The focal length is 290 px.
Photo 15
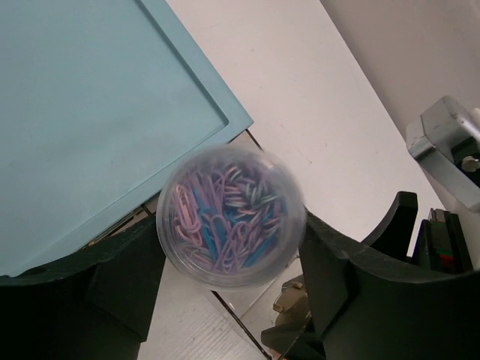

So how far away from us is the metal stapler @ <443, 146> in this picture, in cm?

11.0 cm

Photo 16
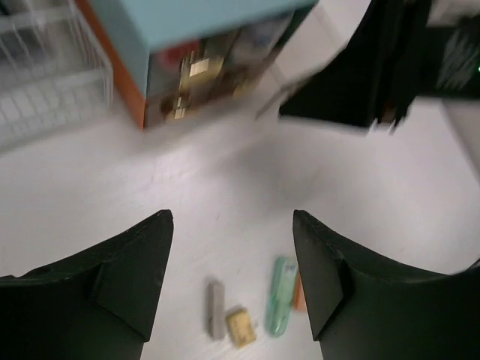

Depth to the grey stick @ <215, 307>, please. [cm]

30.4 cm

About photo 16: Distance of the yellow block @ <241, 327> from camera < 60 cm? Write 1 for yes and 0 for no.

1

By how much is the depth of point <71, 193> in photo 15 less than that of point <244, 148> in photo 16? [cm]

22.7 cm

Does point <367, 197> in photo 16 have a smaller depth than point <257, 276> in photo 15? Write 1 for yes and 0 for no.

0

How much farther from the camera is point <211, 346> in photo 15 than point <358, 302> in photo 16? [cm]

21.8 cm

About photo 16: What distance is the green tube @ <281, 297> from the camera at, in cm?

32.4 cm

